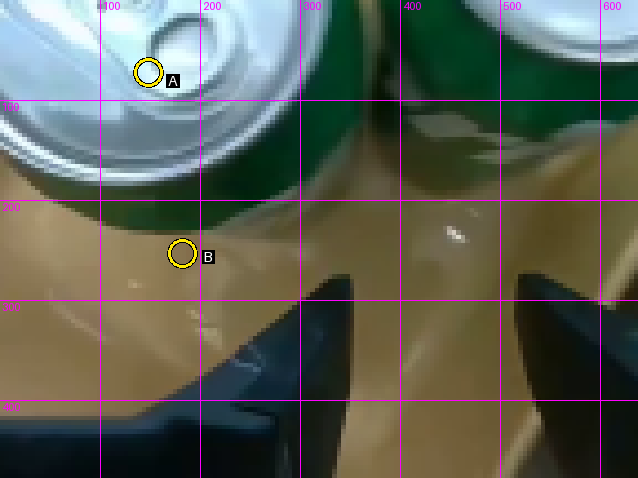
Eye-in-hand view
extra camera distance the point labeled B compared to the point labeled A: 12.6 centimeters
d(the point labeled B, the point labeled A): 13.1 centimeters
